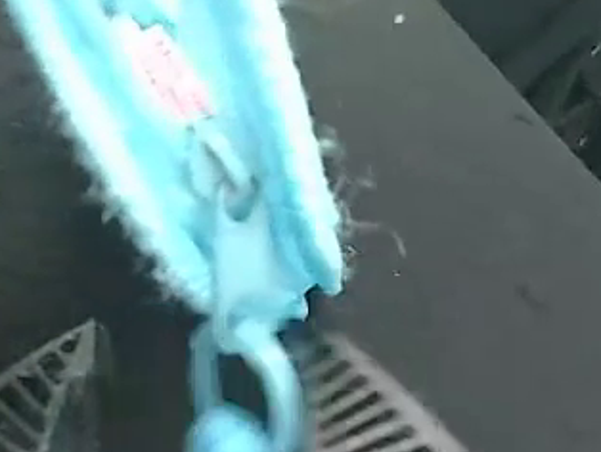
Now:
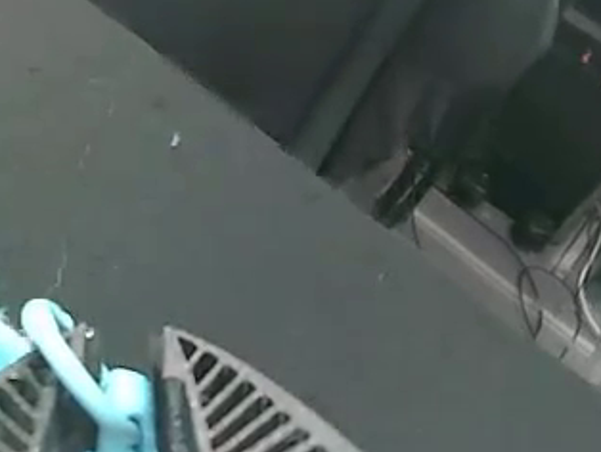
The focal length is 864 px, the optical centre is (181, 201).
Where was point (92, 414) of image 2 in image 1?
moved
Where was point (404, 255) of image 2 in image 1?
out of view
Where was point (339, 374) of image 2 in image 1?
[557, 298]
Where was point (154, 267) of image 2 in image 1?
[370, 124]
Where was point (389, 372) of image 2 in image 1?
out of view
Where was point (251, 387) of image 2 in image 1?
on the gripper
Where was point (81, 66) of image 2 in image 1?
out of view
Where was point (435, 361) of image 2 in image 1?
out of view
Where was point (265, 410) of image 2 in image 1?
on the gripper
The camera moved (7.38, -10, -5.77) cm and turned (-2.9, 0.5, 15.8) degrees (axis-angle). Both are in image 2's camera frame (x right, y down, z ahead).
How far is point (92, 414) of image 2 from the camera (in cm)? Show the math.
Match in image 1: it moved, so can't triangulate
Depth: about 12.3 cm
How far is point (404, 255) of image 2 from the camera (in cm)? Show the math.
Match in image 1: out of view, so can't triangulate
Depth: about 46.1 cm
